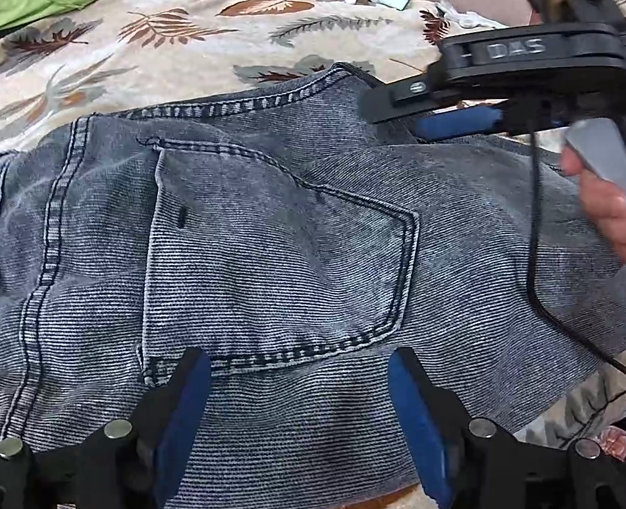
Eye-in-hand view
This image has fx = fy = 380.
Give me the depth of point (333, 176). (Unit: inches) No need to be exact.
About 7in.
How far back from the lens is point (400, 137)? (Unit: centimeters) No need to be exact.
Around 21cm.
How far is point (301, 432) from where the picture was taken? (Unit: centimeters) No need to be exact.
Around 12cm.
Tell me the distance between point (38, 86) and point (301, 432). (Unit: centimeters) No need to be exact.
Estimated: 41cm.
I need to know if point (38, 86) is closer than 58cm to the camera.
yes
